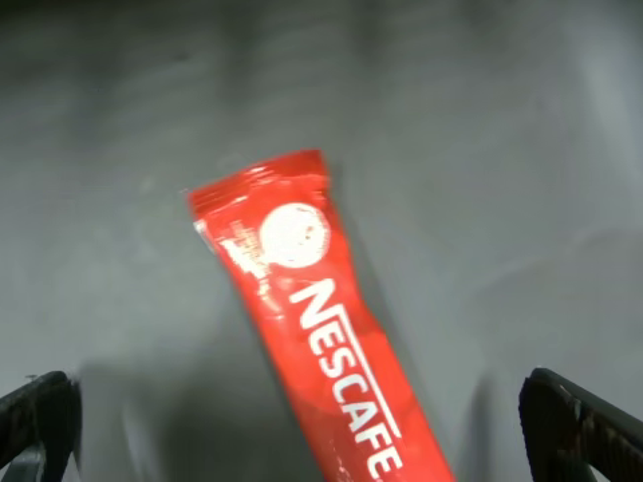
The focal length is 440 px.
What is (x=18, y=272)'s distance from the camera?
10.0 cm

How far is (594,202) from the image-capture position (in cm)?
13.2

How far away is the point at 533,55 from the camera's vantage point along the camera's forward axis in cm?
13.2

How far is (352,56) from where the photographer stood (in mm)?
122

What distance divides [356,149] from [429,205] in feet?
0.084

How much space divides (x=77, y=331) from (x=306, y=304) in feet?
0.183

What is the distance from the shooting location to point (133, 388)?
10.3 centimetres

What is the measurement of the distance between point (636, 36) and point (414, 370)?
12.0cm

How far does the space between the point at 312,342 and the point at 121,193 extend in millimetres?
60

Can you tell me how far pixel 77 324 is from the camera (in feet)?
0.335

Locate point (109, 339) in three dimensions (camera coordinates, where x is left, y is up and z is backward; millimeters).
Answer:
(52, -24, -103)

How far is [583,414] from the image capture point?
0.252ft

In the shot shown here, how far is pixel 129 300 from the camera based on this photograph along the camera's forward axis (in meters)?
0.105

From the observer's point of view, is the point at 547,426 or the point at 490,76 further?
the point at 490,76

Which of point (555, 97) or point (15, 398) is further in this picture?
point (555, 97)

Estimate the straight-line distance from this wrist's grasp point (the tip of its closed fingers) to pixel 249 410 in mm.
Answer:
21

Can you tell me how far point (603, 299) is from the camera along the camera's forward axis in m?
0.131

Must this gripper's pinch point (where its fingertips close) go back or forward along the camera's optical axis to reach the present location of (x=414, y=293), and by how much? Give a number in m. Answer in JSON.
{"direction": "forward", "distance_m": 0.025}

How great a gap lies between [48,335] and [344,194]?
8.2 cm

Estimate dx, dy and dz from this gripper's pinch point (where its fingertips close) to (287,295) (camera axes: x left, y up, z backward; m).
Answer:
(0.003, 0.021, -0.009)

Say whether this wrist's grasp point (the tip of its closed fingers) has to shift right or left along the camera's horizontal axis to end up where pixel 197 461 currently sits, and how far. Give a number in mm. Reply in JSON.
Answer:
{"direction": "left", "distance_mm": 25}

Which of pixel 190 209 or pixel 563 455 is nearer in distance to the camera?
pixel 563 455

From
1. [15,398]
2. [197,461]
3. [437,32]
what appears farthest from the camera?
[437,32]

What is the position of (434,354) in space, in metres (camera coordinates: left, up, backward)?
(-0.031, -0.031, -0.119)

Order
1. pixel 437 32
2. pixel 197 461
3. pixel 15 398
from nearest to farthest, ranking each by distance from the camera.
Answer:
pixel 15 398 < pixel 197 461 < pixel 437 32

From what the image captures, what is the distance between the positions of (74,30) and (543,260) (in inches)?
5.58

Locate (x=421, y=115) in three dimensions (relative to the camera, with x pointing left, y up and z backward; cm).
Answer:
(-2.8, 3.6, -12.5)
